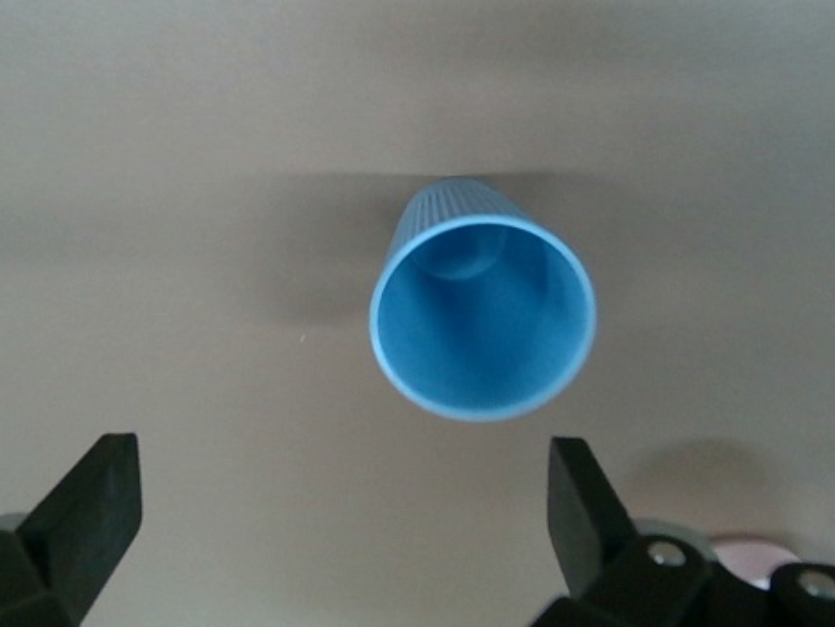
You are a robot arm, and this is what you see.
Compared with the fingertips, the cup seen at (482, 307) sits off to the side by 5.6 cm right.
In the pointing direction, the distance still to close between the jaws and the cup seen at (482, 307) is 17.3 cm.
